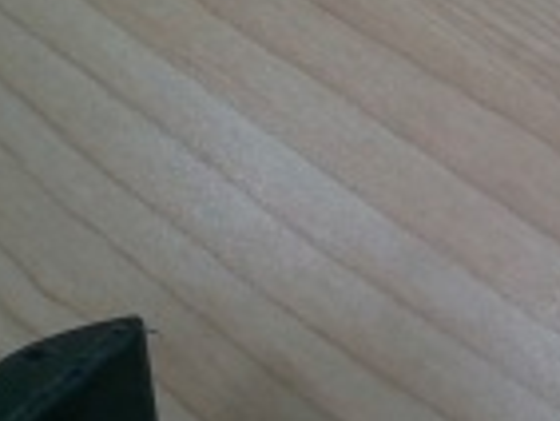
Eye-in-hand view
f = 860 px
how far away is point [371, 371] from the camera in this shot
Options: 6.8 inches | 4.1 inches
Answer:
4.1 inches
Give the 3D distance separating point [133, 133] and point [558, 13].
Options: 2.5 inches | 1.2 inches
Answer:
2.5 inches
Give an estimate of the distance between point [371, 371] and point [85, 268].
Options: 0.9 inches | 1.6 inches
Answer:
1.6 inches
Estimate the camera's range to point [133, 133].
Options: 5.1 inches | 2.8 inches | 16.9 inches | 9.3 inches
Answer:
5.1 inches
